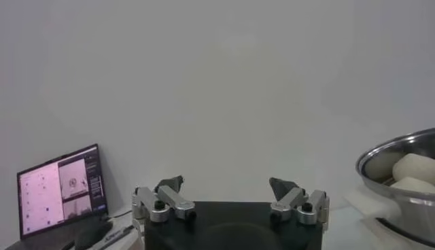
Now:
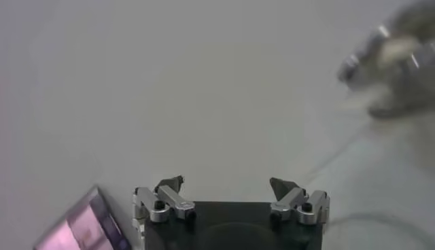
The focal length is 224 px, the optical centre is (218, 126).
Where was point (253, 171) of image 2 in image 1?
[242, 195]
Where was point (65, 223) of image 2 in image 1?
[55, 165]
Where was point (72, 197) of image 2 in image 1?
[70, 145]
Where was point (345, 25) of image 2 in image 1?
[381, 107]
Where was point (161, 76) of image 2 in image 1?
[197, 76]
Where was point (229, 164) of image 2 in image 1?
[224, 180]
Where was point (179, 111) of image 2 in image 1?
[200, 113]
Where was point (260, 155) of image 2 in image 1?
[255, 185]
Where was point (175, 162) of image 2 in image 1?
[177, 157]
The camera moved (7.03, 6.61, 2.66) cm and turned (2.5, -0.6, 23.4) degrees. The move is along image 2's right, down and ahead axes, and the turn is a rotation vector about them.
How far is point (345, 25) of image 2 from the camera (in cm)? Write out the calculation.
Same point in image 1: (381, 107)
Lens distortion: small
With the camera's turn undone = (381, 107) rotated by (-2.5, 0.6, -23.4) degrees = (364, 53)
Shift in y = 53 - 25 = 28 px
Pixels from centre = 53 - 126 = -73 px
Depth = (focal length * move down - pixels from centre * move ahead) / shift = (224 * 6.61 - (-73) * 2.66) / 28 = (1480.64 - (-194.18)) / 28 = 1674.82 / 28 = 59.8 cm
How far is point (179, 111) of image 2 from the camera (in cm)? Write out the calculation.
Same point in image 1: (200, 113)
Lens distortion: small
With the camera's turn undone = (200, 113) rotated by (-2.5, 0.6, -23.4) degrees = (201, 130)
Shift in x = 201 - 179 = 22 px
Pixels from centre = 201 - 218 = -17 px
Depth = (focal length * move right - pixels from centre * move ahead) / shift = (224 * 7.03 - (-17) * 2.66) / 22 = (1574.72 - (-45.22)) / 22 = 1619.94 / 22 = 73.6 cm
